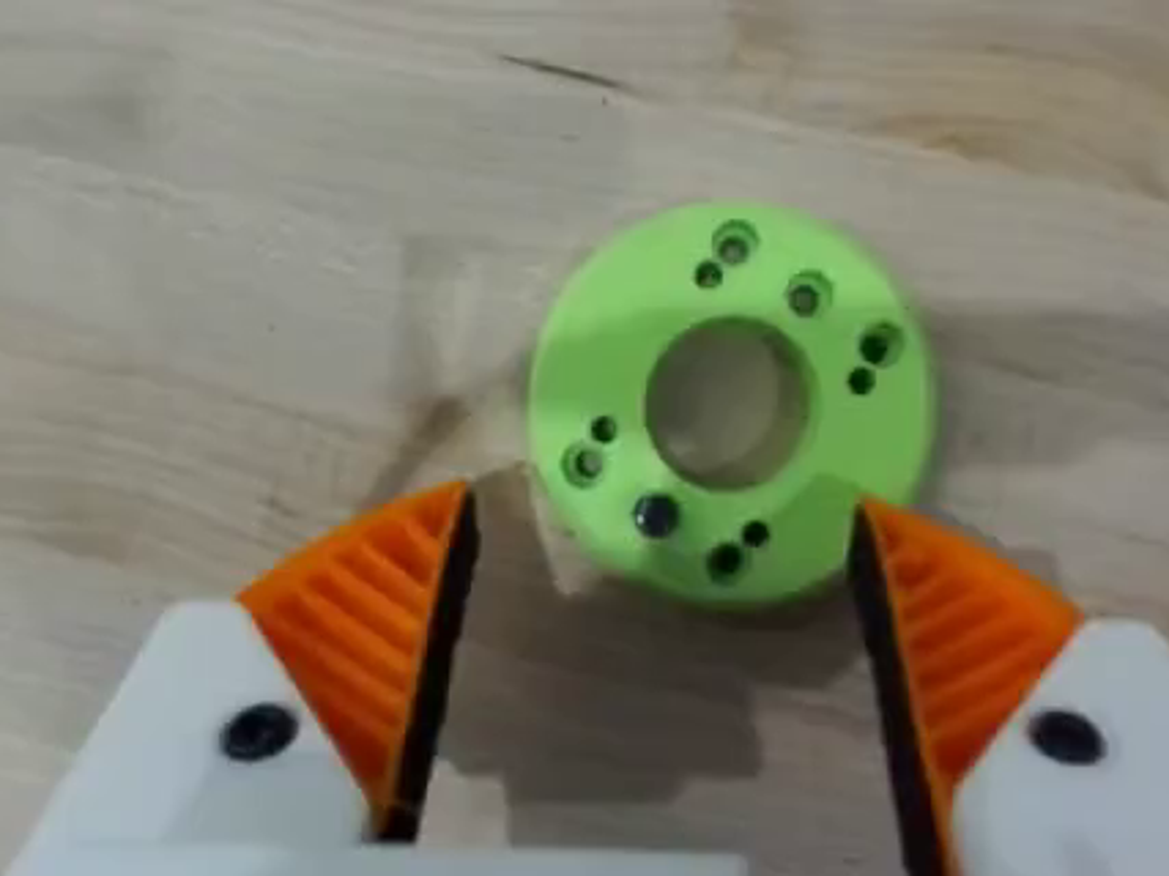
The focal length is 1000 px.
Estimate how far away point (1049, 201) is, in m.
0.231
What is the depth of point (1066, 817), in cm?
10.9
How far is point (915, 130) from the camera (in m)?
0.231
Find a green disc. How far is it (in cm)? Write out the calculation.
Location: (724, 261)
Opposite edges: (582, 546), (870, 258)
Size in pixels = √((870 − 582)² + (546 − 258)²) = 407 px
Physical size ≈ 8.7 cm
Depth = focal length × physical size ÷ size in pixels = 1000 × 8.7 ÷ 407 = 21.4 cm
